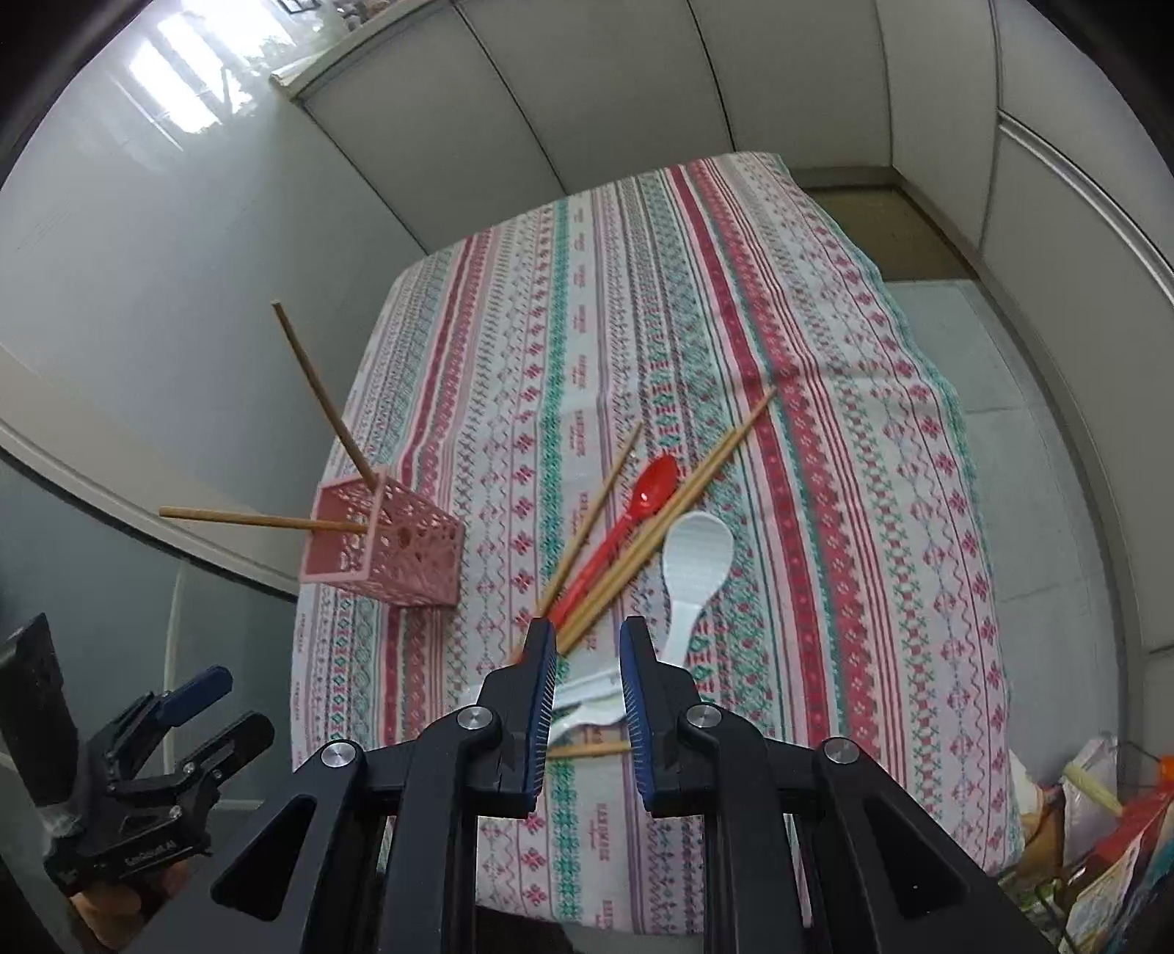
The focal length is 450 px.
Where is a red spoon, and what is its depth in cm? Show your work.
Position in the image: (658, 478)
Edges: (573, 609), (674, 457)
Size in the image = √((674 - 573)² + (609 - 457)²) = 182 px
Actual size ≈ 12.3 cm
Depth = focal length · actual size / size in the image = 450 · 12.3 / 182 = 30.4 cm
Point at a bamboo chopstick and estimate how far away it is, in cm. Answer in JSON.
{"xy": [356, 459], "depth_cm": 25.2}
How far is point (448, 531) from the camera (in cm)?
33.7
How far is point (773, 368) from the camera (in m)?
0.307
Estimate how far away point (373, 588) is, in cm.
28.6
